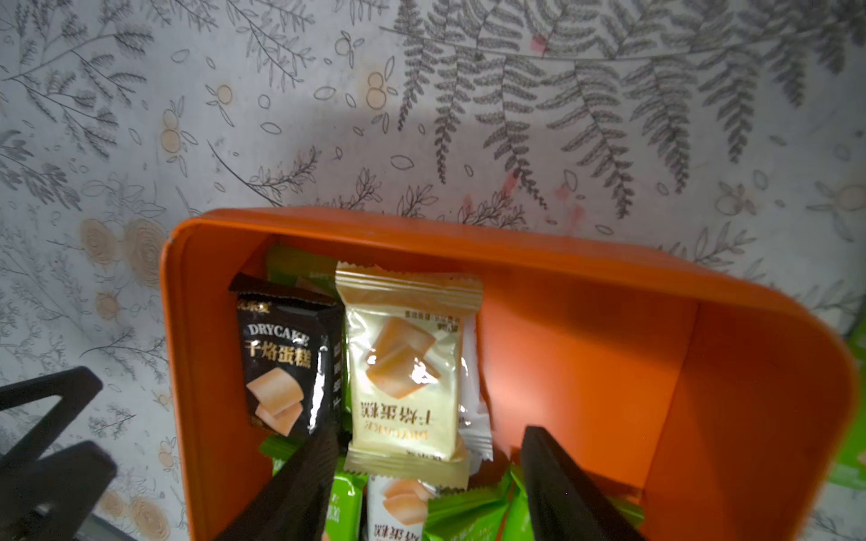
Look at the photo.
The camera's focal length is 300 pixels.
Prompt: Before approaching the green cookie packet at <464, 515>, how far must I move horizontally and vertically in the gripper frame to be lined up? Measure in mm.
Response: Aligning the claw with the green cookie packet at <464, 515> in gripper coordinates takes 14 mm to the right and 53 mm down.

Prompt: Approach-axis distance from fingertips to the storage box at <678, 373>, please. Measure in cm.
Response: Depth-wise, along the approach, the storage box at <678, 373> lies in front of the fingers by 2.8 cm.

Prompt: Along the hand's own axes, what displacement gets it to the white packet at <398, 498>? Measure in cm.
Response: The fingertips will meet the white packet at <398, 498> after a gripper-frame move of 1.5 cm to the left, 6.7 cm down and 2.1 cm forward.

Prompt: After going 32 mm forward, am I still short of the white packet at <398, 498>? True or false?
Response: false

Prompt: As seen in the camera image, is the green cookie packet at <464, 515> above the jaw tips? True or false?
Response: False.

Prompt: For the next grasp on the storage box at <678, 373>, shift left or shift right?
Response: In the photo, the storage box at <678, 373> is found to the right of the gripper.

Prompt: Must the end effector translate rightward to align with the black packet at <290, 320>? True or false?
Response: false

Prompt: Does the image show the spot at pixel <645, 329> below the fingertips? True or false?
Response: False.

